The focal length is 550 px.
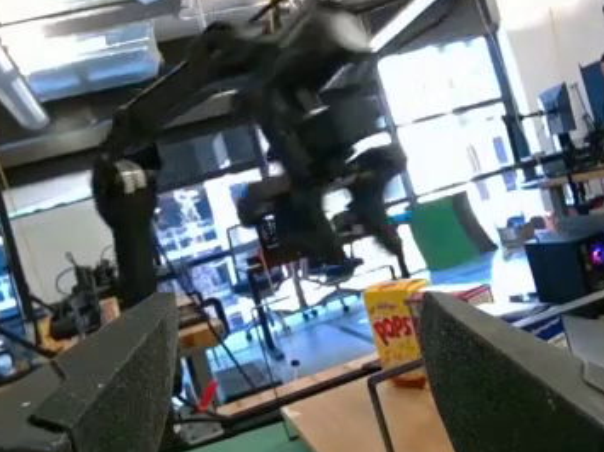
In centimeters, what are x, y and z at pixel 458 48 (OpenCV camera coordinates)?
(135.0, -154.6, 496.4)

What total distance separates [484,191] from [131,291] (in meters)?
4.431

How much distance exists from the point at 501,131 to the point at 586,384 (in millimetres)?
5176

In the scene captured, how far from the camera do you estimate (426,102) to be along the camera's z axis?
16.005 feet

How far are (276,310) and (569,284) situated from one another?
6.296ft

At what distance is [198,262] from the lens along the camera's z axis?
409.9 cm

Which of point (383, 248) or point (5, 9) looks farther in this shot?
point (5, 9)

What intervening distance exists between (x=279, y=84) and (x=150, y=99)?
0.192m

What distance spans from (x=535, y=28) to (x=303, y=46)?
4.919 m

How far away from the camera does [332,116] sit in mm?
462

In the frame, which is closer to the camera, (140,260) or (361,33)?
(361,33)

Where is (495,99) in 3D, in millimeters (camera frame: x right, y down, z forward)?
(1656, -1090, 4927)

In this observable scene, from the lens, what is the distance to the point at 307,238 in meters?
0.479

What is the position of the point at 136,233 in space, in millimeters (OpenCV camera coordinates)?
(-210, 10, 695)

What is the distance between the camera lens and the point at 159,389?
0.091m

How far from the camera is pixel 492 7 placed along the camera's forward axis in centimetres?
484.1

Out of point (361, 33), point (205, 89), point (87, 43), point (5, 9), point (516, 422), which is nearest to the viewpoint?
point (516, 422)

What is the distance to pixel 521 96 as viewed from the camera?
190.02 inches

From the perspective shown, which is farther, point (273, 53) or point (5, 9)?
point (5, 9)

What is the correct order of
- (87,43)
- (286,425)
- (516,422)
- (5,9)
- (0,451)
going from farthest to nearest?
(87,43) > (5,9) > (286,425) > (516,422) > (0,451)

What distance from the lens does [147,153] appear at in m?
0.692

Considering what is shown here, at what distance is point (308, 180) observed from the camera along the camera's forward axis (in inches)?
18.43

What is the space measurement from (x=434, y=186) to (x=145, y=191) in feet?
14.164
